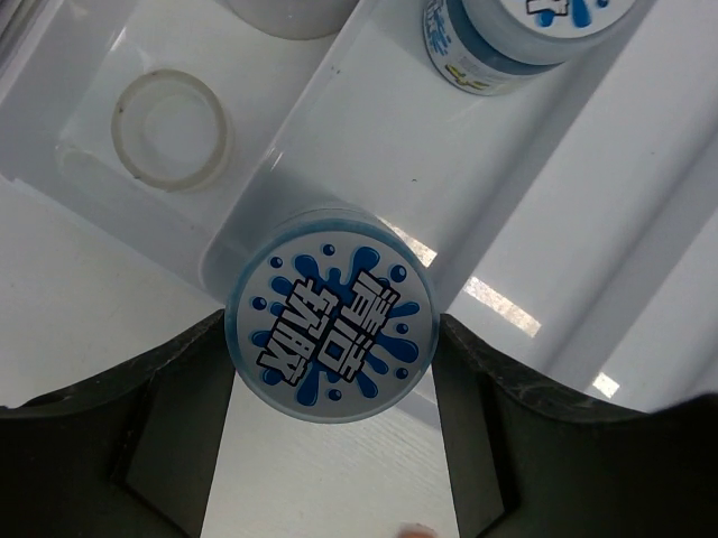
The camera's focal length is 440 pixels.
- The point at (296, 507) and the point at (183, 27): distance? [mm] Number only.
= 247
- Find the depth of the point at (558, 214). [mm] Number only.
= 223
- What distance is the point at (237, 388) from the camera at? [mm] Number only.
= 229
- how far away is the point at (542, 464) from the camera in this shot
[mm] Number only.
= 62
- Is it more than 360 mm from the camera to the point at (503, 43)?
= No.
